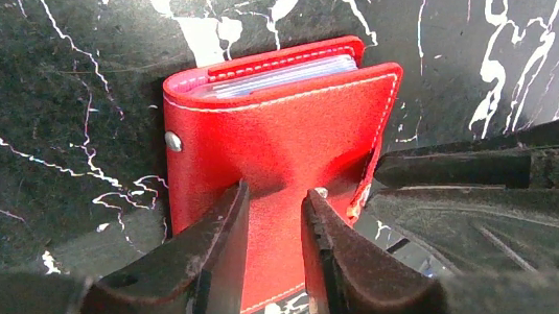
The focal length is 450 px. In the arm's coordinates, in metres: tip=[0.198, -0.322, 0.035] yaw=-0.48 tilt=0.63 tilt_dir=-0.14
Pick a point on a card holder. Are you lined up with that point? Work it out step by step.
Card holder: at (287, 137)
Spot straight below the gripper: (267, 186)
Gap right in the picture ≈ 0.007 m
Gap up in the picture ≈ 0.018 m
Picture right, in the arm's axes = (cos(yaw), sin(yaw)) = (cos(-0.48), sin(-0.48)) = (0.887, -0.462)
Picture up, in the arm's axes = (-sin(yaw), cos(yaw)) = (0.462, 0.887)
Move = gap right · picture right + gap up · picture up = 0.007 · (0.887, -0.462) + 0.018 · (0.462, 0.887) = (0.015, 0.013) m
Target = tip + move = (0.198, -0.322) + (0.015, 0.013) = (0.213, -0.309) m
Length of the move = √(0.015² + 0.013²) = 0.01985 m
Lined up (within 0.02 m)? 0.01985 < 0.02, so yes
